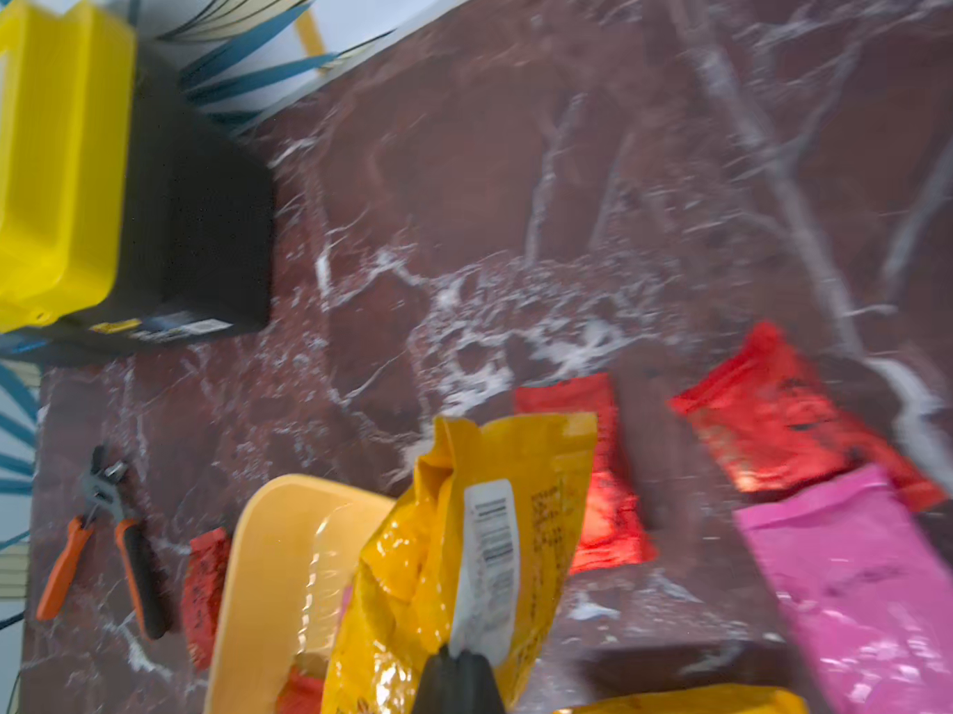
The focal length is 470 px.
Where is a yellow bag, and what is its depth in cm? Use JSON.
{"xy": [466, 557], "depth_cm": 9.0}
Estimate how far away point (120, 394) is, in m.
0.501
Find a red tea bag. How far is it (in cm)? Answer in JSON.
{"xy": [767, 421], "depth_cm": 20.7}
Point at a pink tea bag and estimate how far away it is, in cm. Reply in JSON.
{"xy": [878, 612], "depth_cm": 17.8}
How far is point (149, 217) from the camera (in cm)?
30.1
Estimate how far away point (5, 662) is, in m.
0.574
